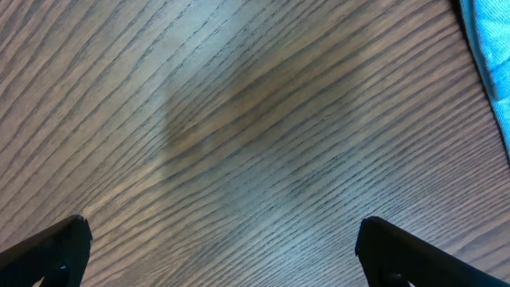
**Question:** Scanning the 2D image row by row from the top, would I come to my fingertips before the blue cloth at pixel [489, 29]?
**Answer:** No.

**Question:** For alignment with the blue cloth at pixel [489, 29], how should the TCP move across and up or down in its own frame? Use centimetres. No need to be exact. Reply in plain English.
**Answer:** Jog 13 centimetres to the right and 6 centimetres up.

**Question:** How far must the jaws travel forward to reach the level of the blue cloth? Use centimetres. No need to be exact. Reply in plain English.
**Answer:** Around 8 centimetres to go.

